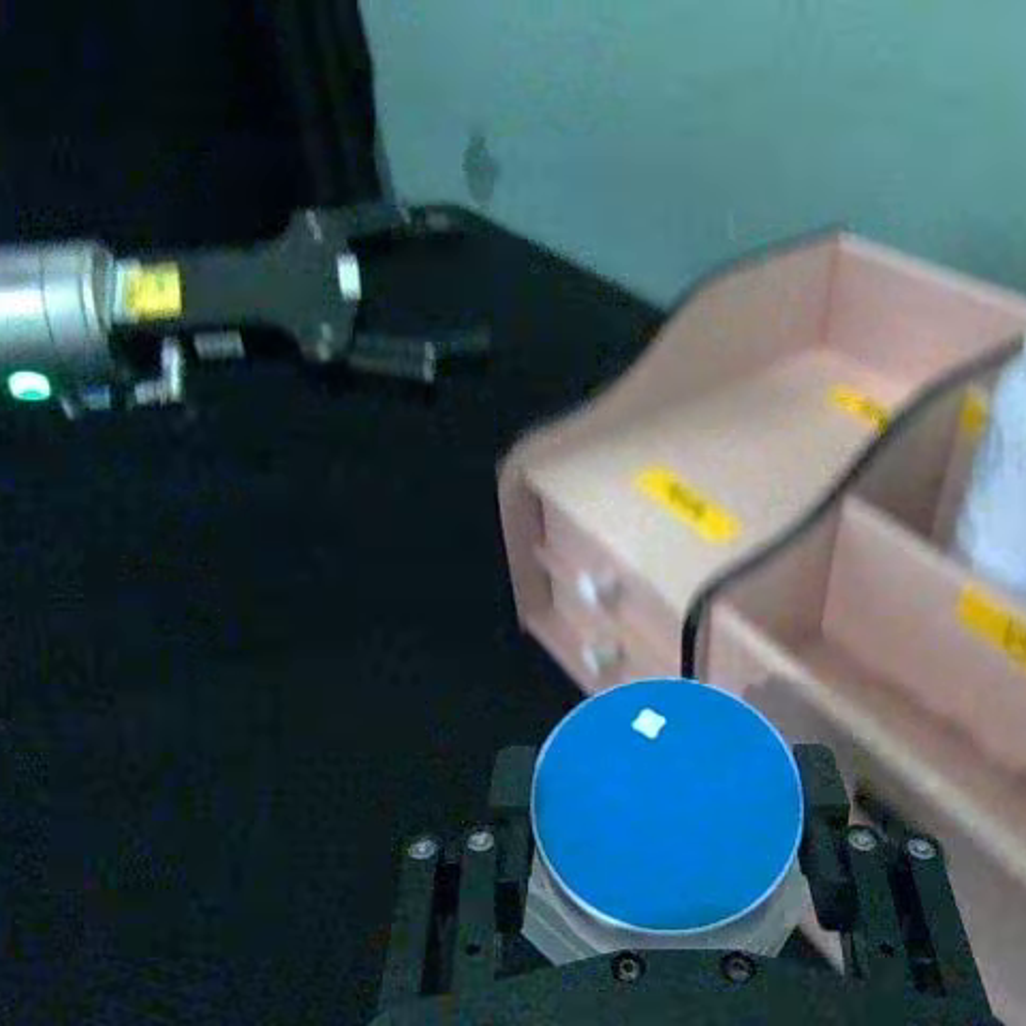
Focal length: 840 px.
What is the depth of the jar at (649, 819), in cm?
14.3
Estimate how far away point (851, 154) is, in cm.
46.4
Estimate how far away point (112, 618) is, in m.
0.39
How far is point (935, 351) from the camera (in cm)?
35.9
